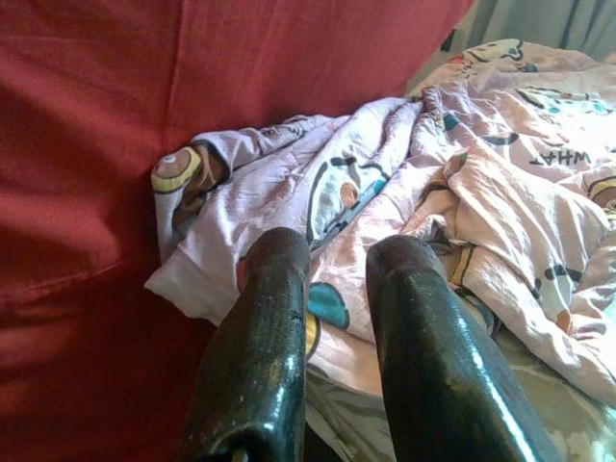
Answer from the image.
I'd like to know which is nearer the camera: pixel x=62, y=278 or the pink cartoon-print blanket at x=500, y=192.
Pixel x=62, y=278

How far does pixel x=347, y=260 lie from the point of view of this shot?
15 inches

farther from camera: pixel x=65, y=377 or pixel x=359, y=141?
Pixel x=359, y=141

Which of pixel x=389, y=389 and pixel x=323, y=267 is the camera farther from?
Pixel x=323, y=267

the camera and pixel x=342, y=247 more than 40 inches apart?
No

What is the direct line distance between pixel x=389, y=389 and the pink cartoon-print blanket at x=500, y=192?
15 inches

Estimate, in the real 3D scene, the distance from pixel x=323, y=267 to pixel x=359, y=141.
9 inches

